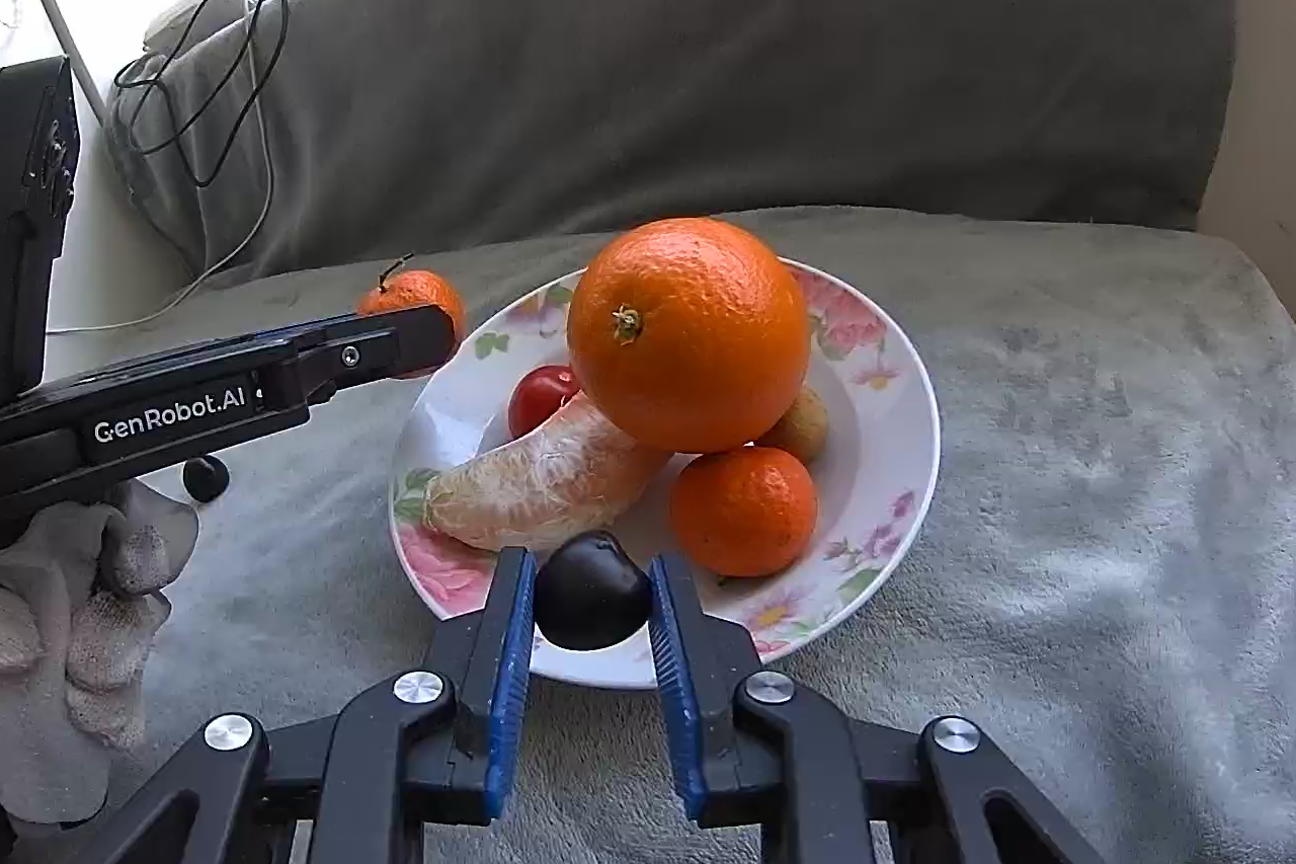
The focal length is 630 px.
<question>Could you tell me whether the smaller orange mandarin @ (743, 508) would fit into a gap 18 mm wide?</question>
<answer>No</answer>
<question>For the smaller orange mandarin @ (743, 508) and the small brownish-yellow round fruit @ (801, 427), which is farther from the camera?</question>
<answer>The small brownish-yellow round fruit</answer>
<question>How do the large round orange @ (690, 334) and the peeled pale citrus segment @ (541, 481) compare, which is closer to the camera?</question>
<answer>The large round orange</answer>
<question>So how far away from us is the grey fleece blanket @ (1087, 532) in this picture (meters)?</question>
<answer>~0.15 m</answer>
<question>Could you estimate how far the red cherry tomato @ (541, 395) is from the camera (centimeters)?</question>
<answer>~22 cm</answer>
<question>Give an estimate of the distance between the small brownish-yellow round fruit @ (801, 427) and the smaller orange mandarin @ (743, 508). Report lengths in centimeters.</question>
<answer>~4 cm</answer>
